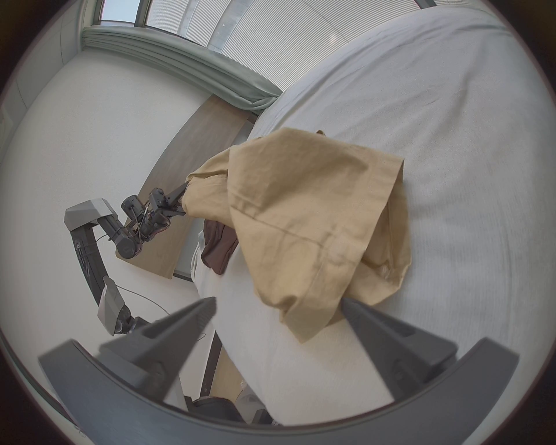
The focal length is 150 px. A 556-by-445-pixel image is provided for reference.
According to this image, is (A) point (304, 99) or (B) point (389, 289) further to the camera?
(A) point (304, 99)

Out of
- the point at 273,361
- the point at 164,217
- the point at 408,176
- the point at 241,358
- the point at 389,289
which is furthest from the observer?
the point at 164,217

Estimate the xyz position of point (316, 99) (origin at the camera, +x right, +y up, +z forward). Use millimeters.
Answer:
(124, 392, 387)

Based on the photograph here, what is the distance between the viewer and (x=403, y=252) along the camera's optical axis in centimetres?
10.3

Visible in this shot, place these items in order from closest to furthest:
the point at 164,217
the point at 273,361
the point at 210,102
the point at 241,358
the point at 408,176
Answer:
the point at 408,176
the point at 273,361
the point at 241,358
the point at 164,217
the point at 210,102

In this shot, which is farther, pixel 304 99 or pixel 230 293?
pixel 304 99

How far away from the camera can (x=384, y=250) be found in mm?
118

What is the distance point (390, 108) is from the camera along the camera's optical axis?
16.1 cm

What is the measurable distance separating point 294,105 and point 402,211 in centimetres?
58.5

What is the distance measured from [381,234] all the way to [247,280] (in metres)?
0.260

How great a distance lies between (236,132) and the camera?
3.586 ft

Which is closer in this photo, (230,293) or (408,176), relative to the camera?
(408,176)

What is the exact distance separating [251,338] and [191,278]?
75.1cm

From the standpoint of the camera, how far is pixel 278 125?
0.542 m

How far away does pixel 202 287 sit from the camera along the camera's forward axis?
54.6 cm

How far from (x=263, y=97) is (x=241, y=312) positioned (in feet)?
4.673

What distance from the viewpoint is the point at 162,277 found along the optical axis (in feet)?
2.502

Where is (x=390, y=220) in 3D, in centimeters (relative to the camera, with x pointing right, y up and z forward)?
(10.2, 0.2, 11.7)

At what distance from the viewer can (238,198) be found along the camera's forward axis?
0.430 ft

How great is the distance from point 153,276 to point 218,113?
1.287 metres

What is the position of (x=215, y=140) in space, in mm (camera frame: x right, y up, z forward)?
(-473, 623, 998)

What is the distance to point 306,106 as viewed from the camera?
422 millimetres

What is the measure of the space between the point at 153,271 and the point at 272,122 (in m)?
1.076
